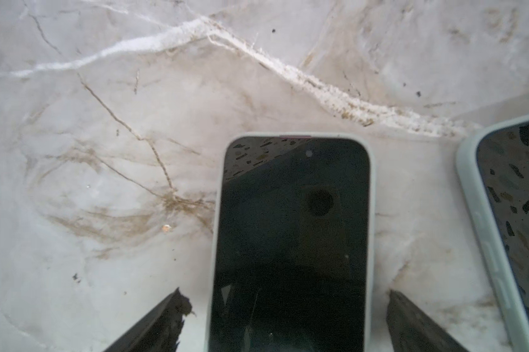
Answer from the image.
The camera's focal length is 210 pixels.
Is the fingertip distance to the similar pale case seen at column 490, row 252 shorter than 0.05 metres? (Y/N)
N.
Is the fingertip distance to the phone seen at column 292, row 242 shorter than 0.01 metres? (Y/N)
N.
